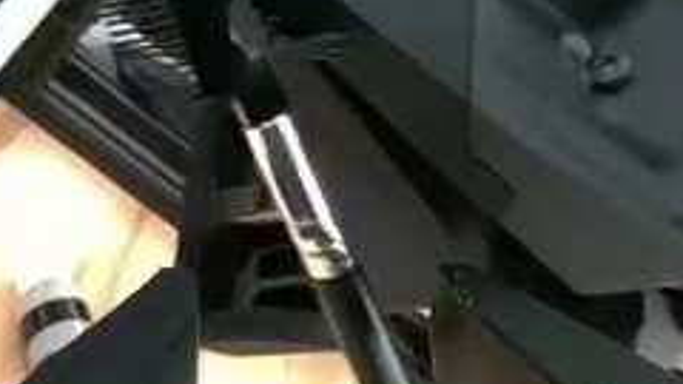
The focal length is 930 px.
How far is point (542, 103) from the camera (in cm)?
11.7
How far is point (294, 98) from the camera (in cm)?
11.8
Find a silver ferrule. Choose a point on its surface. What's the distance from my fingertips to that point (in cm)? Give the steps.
Where the fingertips would meet: at (339, 315), depth ≈ 10.9 cm
Silver ferrule: at (283, 160), depth ≈ 10.5 cm
Ahead = object depth - fingertip depth = 10.5 - 10.9 = -0.4 cm
Right of the fingertips ≈ -0.7 cm
Down from the fingertips ≈ -1.8 cm
Straight-line distance = √(ahead² + right² + down²) = √((-0.4)² + (-0.7)² + (-1.8)²) = 2.0 cm
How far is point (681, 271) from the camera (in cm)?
11.7
